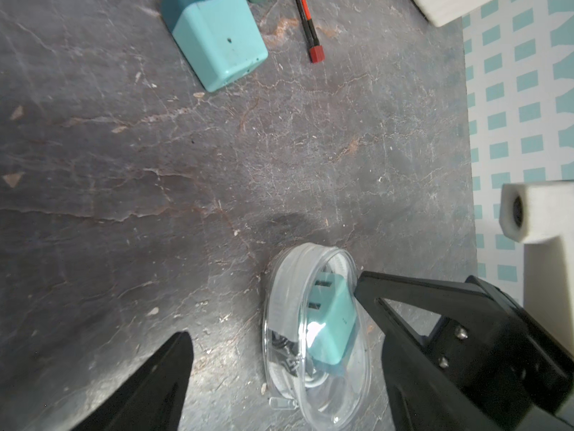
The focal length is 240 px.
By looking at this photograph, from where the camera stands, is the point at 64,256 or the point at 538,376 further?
the point at 538,376

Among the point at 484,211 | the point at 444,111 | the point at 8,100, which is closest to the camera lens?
the point at 8,100

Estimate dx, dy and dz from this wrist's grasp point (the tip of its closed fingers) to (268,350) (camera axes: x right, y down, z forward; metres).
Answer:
(-0.011, 0.031, 0.057)

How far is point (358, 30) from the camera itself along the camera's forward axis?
254 millimetres

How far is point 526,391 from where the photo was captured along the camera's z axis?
11.9 cm

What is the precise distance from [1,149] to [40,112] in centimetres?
1.9

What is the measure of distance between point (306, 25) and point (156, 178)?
166mm

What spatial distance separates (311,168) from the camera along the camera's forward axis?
0.199 metres

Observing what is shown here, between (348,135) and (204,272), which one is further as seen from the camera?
(348,135)

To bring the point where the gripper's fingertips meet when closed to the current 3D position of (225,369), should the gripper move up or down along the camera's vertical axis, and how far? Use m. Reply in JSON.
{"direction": "down", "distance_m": 0.037}

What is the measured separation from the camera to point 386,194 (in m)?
0.277

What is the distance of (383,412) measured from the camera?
25.2 cm

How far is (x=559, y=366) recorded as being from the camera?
12.0 centimetres

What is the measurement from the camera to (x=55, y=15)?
100 millimetres

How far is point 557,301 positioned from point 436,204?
0.865 ft

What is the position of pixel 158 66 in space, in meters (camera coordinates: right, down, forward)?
(-0.069, -0.074, 0.126)

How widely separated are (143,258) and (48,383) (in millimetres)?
54

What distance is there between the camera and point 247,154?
0.160m

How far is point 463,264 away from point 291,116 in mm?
436

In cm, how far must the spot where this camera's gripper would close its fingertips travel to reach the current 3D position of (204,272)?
6.5

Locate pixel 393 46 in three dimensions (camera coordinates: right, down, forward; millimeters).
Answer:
(137, -202, 306)

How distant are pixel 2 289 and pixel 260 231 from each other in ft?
0.386

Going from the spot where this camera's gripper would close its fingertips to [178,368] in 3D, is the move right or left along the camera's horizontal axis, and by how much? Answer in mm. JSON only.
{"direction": "left", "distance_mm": 37}

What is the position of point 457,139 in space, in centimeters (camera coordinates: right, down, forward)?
(32.6, -13.7, 46.2)

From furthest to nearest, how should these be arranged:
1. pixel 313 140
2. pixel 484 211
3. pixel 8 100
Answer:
pixel 484 211 → pixel 313 140 → pixel 8 100

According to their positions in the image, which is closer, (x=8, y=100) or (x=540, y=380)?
(x=8, y=100)

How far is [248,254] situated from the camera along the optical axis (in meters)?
0.158
